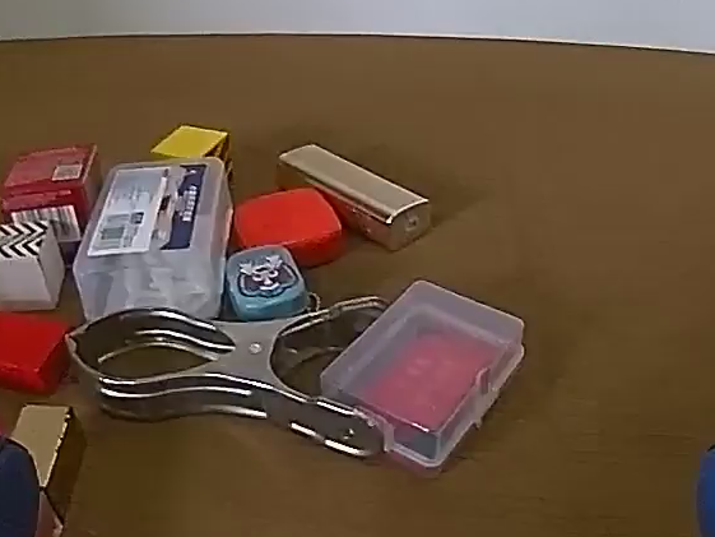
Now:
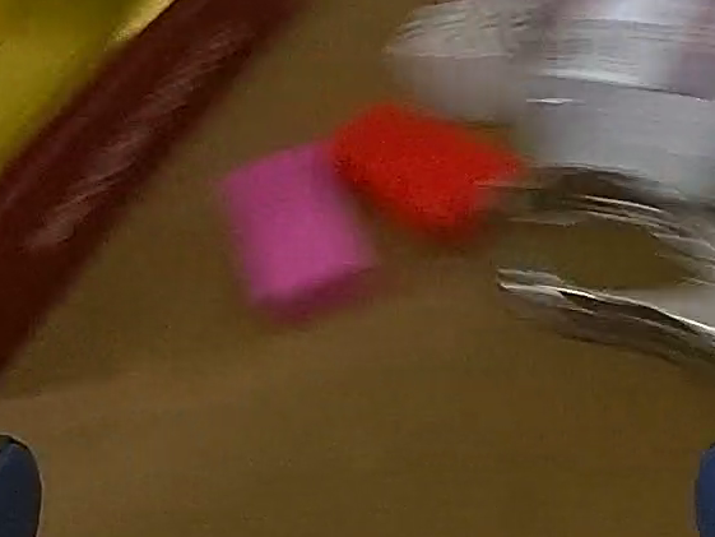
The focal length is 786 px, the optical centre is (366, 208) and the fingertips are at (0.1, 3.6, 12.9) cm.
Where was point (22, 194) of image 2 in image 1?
out of view
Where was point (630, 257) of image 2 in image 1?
[172, 358]
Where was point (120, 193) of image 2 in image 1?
out of view
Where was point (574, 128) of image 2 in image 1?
[113, 287]
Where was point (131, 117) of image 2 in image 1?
out of view
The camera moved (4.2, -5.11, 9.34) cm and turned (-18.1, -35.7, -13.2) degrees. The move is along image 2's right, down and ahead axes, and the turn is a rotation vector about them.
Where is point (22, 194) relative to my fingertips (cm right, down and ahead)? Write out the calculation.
Same point in image 1: out of view, so can't triangulate
Estimated depth: about 25.9 cm
Right of the camera: about -12.2 cm
Down from the camera: about -0.5 cm
From the fingertips = (right, down, depth) - fingertips = (-12.2, -0.5, 25.9) - (0.1, 3.6, 12.9) = (-12.3, -4.1, 13.0) cm
Between the fingers? no
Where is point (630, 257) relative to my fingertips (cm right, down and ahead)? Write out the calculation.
Same point in image 1: (172, 358)
Lens distortion: small
Corrected for the turn = (172, 358) rotated by (18.1, 35.7, 13.2) degrees = (680, 112)
Parallax in y = 112 - 257 = -145 px
Pixels from centre = 112 - 208 = -96 px
Depth = (focal length * move down - pixels from centre * move ahead) / parallax = (786 * (-5.11) - (-96) * 9.34) / (-145) = (-4016.46 - (-896.64)) / (-145) = -3119.82 / (-145) = 21.5 cm
Right of the camera: about 7.5 cm
Down from the camera: about 1.4 cm
From the fingertips = (right, down, depth) - fingertips = (7.5, 1.4, 21.5) - (0.1, 3.6, 12.9) = (7.4, -2.2, 8.6) cm
Between the fingers? no
